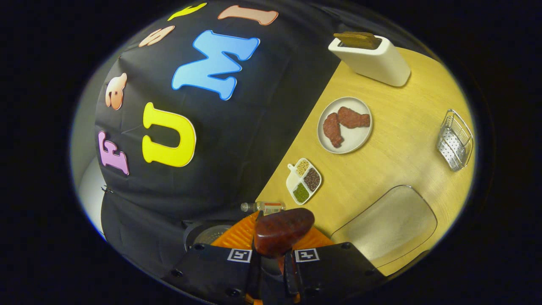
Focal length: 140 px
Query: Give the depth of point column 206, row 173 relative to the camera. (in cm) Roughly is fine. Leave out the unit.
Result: 61
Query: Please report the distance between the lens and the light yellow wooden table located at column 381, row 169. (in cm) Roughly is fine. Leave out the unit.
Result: 26
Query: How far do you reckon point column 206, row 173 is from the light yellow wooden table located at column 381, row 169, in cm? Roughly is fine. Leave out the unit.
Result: 70
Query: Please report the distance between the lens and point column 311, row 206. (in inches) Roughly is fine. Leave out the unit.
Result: 17
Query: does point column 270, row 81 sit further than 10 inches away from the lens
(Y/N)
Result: Y
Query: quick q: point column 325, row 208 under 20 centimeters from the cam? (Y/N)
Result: N
